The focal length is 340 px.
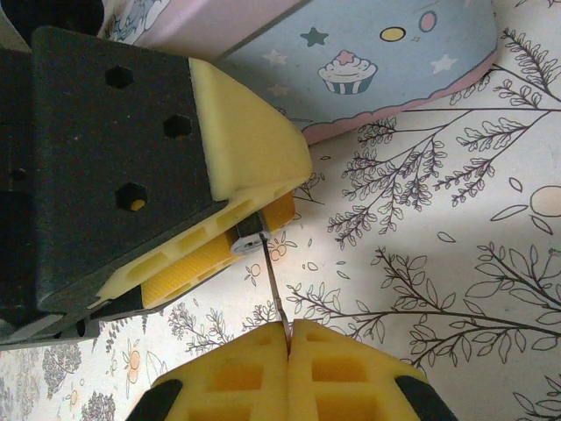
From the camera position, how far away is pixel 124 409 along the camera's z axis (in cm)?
19.3

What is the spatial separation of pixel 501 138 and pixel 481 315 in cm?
5.2

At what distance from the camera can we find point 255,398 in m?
0.059

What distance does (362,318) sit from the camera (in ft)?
0.379

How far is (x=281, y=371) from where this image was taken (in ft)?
0.218

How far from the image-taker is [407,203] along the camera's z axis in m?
0.116

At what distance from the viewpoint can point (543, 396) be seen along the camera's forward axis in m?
0.082

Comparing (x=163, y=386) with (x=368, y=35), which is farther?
(x=368, y=35)

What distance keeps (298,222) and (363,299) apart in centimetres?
4.3

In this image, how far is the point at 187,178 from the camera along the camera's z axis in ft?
0.225

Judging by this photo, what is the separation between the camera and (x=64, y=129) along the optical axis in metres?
0.062

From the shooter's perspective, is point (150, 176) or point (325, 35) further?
point (325, 35)

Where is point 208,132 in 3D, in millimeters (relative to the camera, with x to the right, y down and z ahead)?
(-16, -17, 73)

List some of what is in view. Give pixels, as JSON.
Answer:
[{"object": "tiny dark padlock", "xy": [247, 238]}, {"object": "key", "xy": [273, 284]}]

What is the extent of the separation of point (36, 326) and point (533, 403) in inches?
4.62

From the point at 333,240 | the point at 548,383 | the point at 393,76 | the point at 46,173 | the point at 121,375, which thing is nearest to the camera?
the point at 46,173

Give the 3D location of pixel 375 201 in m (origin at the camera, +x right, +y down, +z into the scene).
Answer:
(0.033, -0.003, 0.123)

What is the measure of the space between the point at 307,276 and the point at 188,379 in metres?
0.075
